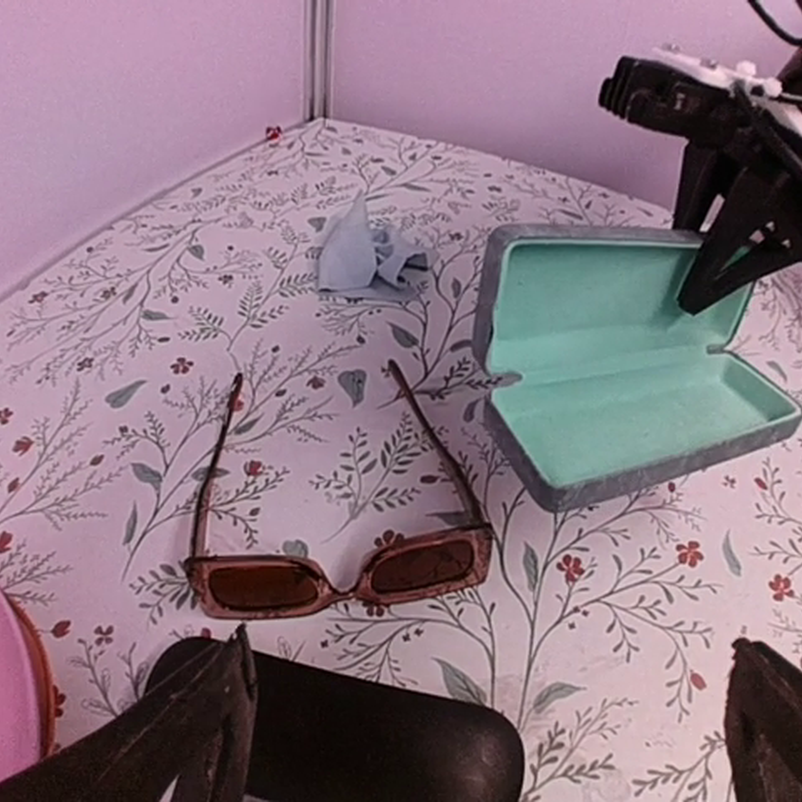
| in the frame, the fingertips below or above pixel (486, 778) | above |
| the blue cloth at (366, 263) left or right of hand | left |
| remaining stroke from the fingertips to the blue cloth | 38.3 centimetres |
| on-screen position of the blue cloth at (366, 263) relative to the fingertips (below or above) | above |
